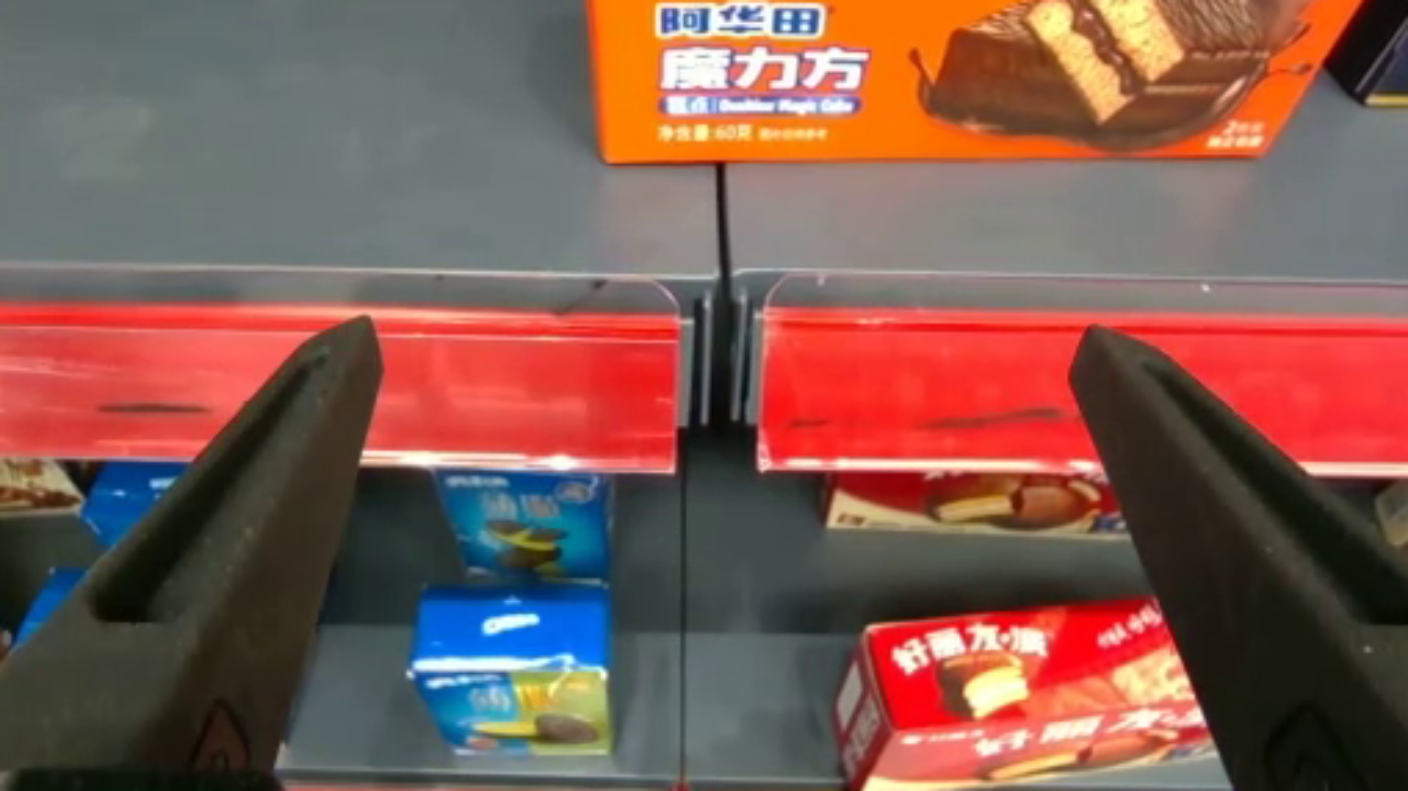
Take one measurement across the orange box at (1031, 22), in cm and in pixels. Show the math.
Physical size ≈ 17.5 cm
Edge pixels: (590, 22), (1348, 22)
Size in pixels = 1348 − 590 = 758 px
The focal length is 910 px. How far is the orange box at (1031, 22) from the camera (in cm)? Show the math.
Distance from the camera = focal length × physical size / size in pixels = 910 × 17.5 / 758 = 21.0 cm
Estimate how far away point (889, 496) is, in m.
0.594
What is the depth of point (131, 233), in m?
0.220
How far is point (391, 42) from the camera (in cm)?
27.1
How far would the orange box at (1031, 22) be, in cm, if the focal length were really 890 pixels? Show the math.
Distance from the camera = focal length × physical size / size in pixels = 890 × 17.5 / 758 = 20.5 cm
